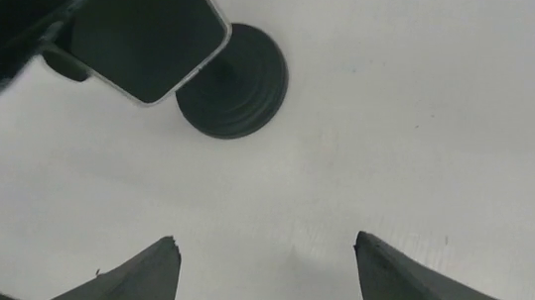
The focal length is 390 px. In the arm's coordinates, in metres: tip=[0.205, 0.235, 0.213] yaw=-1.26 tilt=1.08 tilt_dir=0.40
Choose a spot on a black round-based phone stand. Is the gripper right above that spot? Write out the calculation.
Black round-based phone stand: at (235, 94)
Where the gripper would land: (310, 258)
Error right in the image ≈ -0.064 m
Error up in the image ≈ 0.151 m
Image right, in the arm's axes = (cos(yaw), sin(yaw)) = (cos(-1.26), sin(-1.26)) = (0.306, -0.952)
Image up, in the arm's axes = (-sin(yaw), cos(yaw)) = (0.952, 0.306)
Move = error right * image right + error up * image up = -0.064 * (0.306, -0.952) + 0.151 * (0.952, 0.306) = (0.124, 0.107) m
Goal = tip + move = (0.205, 0.235) + (0.124, 0.107) = (0.329, 0.342) m
Length of the move = sqrt(0.124^2 + 0.107^2) = 0.164 m
Lined up (within 0.02 m)? 0.164 >= 0.02, so no
